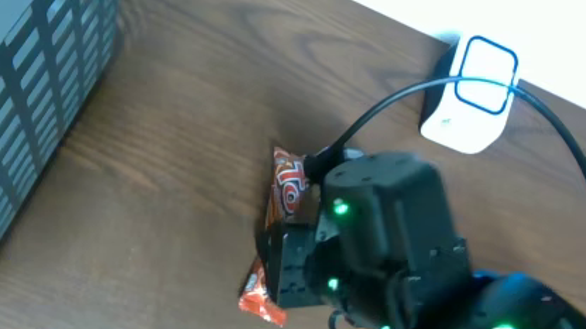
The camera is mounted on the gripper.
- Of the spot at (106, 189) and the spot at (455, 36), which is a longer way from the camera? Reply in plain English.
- I'd go with the spot at (455, 36).
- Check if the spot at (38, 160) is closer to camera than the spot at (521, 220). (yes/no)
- Yes
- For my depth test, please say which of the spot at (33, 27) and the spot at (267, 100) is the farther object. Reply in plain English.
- The spot at (267, 100) is deeper.
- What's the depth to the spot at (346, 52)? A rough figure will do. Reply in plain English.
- About 610 mm from the camera.
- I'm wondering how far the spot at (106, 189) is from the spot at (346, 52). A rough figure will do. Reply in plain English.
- Roughly 344 mm.
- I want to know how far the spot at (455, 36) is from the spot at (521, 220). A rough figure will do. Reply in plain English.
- Around 270 mm, point to point.
